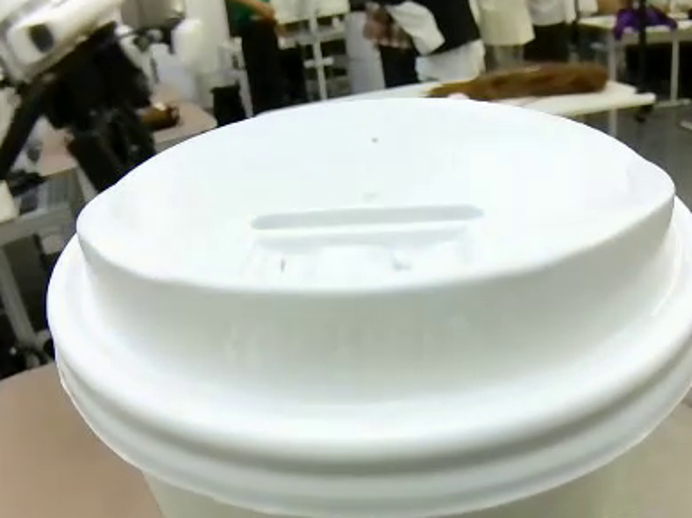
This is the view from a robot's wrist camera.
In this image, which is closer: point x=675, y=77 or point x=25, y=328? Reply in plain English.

Should be point x=25, y=328.

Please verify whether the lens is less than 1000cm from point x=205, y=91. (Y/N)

Y.

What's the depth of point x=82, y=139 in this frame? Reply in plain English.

Looks like 48cm.

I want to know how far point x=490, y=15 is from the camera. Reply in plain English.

320cm or so.

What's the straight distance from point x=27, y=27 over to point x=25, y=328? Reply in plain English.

Around 212cm, point to point.

